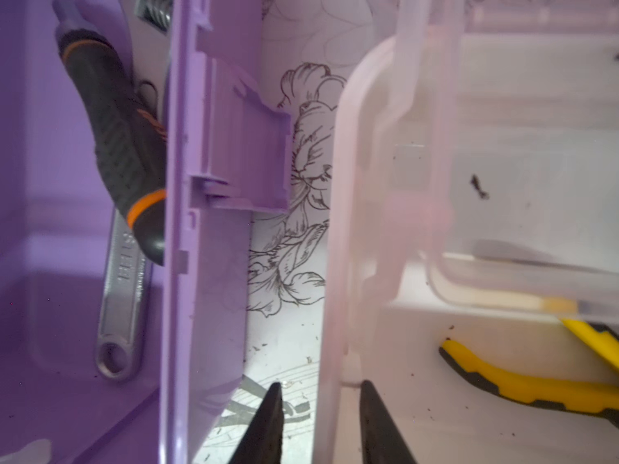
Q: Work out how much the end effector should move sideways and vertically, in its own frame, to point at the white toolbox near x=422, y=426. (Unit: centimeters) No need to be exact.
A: 5 cm right and 6 cm down
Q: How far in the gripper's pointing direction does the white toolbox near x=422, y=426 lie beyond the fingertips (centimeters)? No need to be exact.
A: 3 cm
